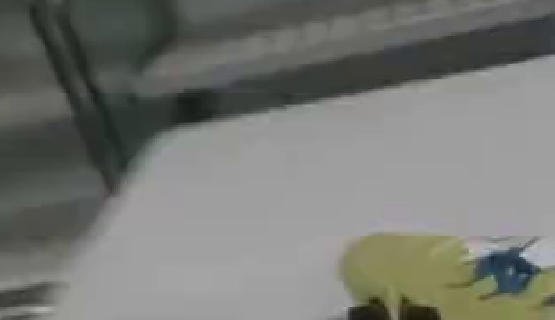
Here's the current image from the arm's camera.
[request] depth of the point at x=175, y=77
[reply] About 1.080 metres.
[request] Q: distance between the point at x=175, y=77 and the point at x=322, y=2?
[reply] About 0.373 metres.
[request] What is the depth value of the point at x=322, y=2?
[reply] About 1.253 metres.
